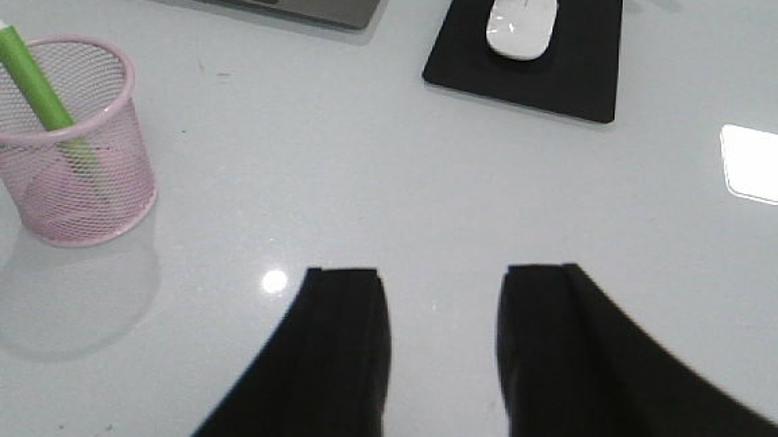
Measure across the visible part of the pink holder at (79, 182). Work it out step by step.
True span ≈ 12.8 cm
Opposite edges: (50, 37), (90, 244)
Span in pixels = √((90 - 50)² + (244 - 37)²) = 211 px
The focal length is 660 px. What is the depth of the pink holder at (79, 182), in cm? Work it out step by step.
Distance = focal length × true span / span in pixels = 660 × 12.8 / 211 = 40.0 cm
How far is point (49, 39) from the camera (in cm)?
40.2
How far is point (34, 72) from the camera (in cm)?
38.9
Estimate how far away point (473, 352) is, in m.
0.391
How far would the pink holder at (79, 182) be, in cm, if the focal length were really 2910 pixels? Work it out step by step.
Distance = focal length × true span / span in pixels = 2910 × 12.8 / 211 = 176.5 cm
